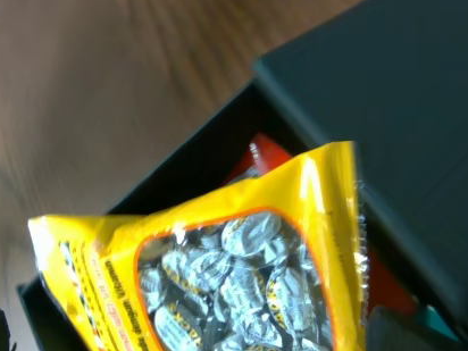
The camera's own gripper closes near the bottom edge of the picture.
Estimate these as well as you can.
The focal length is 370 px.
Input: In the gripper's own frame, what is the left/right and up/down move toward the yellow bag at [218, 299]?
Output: right by 1.5cm / down by 3.0cm
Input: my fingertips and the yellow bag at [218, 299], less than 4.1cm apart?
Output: no
